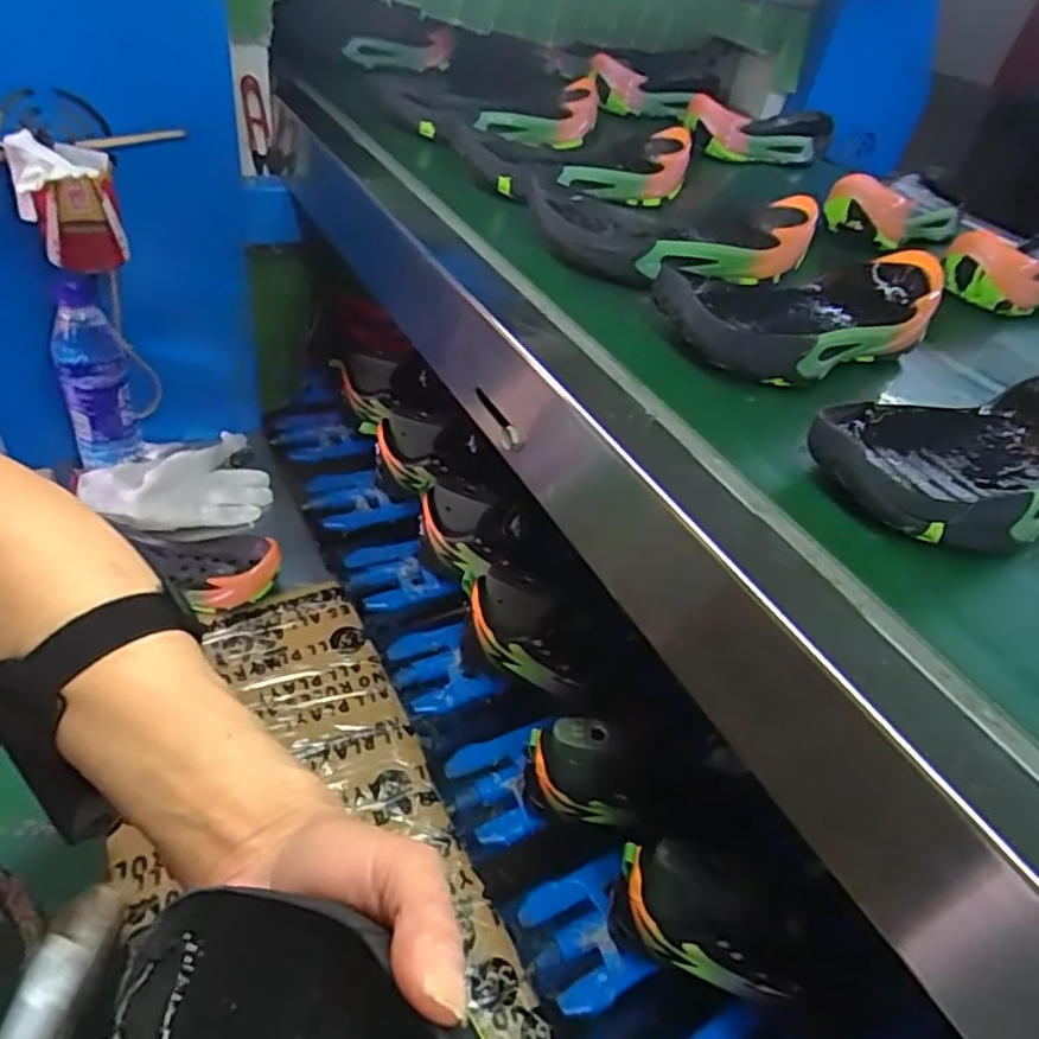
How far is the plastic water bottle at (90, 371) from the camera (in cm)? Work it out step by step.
Edges: (62, 272), (116, 464)
Actual size ~ 20.7 cm
Size in the image = sqrt((116 - 62)**2 + (464 - 272)**2) = 199 px
Focal length ~ 710 px
Distance = focal length * actual size / size in the image = 710 * 20.7 / 199 = 73.9 cm
